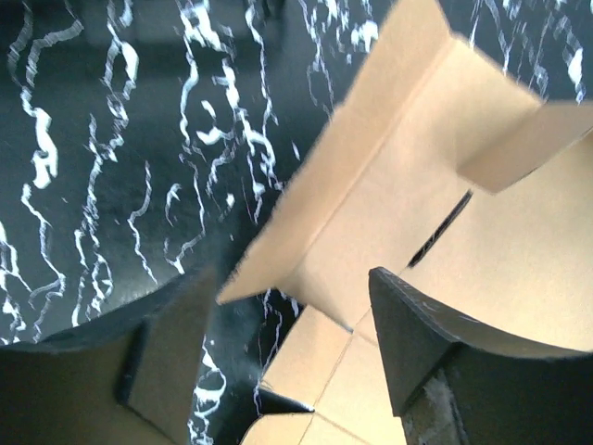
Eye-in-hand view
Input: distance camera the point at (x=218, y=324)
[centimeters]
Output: 23.9 cm
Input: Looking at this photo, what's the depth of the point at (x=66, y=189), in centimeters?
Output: 23.4 cm
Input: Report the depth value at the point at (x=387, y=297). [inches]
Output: 4.8 in
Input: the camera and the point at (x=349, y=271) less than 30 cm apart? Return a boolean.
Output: true
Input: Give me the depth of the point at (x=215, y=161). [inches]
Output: 9.9 in
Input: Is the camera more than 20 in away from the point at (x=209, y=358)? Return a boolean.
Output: false
